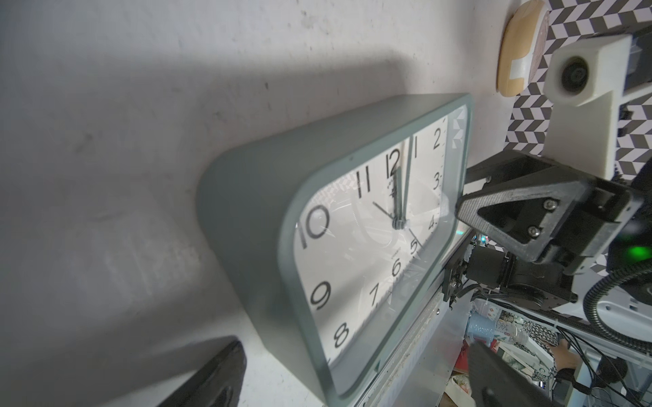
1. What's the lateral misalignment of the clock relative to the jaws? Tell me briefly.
That's 9 millimeters right.
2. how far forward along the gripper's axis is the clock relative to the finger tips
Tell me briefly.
About 18 millimeters along the axis.
